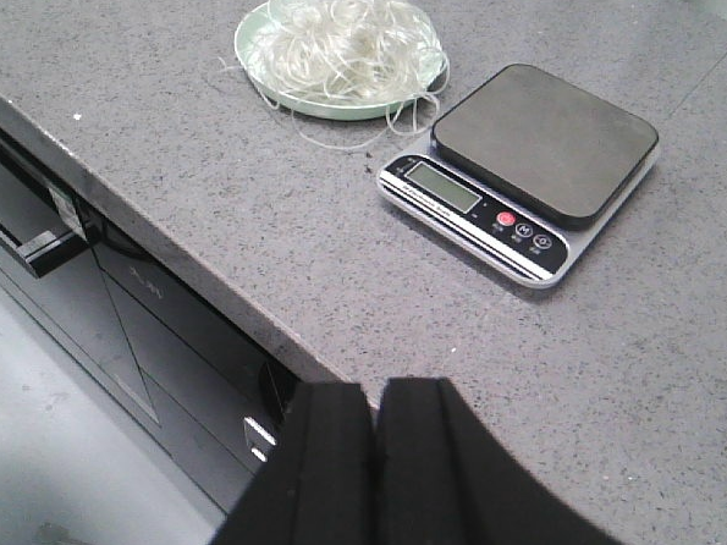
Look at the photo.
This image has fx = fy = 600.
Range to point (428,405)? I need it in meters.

0.100 m.

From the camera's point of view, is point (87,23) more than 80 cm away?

No.

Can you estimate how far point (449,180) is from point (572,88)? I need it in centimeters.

15.0 cm.

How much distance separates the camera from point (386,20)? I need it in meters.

0.483 m.

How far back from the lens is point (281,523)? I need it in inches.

2.9 in.

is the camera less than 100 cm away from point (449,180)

Yes.

